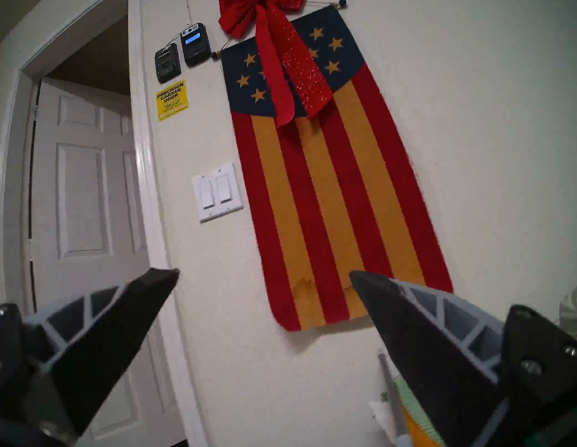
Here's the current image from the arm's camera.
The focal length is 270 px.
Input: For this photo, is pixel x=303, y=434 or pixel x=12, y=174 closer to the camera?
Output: pixel x=303, y=434
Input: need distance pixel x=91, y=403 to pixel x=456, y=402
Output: 95 mm
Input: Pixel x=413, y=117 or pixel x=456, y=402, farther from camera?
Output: pixel x=413, y=117
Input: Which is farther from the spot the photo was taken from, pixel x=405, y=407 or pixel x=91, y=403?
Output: pixel x=405, y=407
